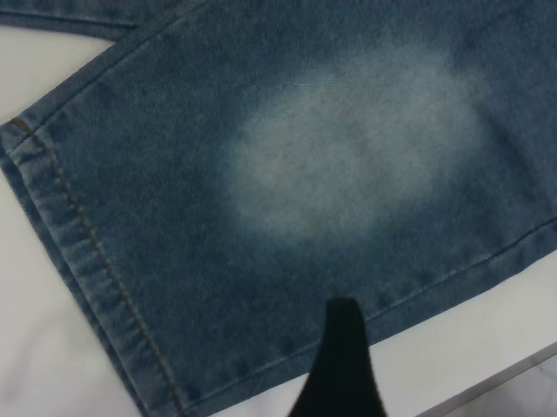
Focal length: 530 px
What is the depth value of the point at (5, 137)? 243 mm
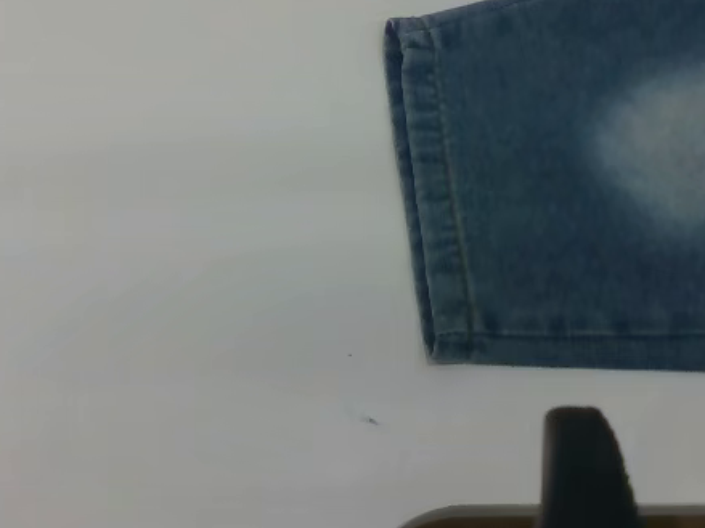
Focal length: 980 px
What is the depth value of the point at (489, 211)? 452 mm
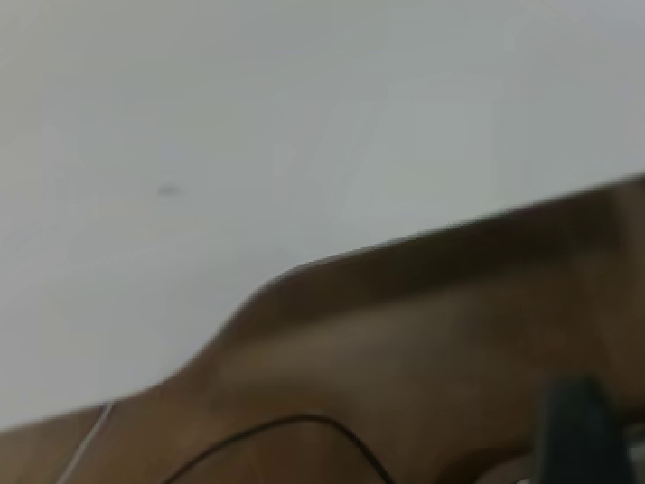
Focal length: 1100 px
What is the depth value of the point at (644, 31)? 373 mm
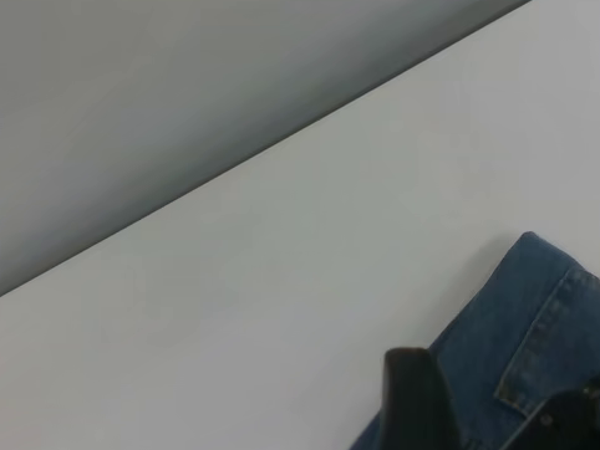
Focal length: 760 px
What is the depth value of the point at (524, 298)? 416 mm
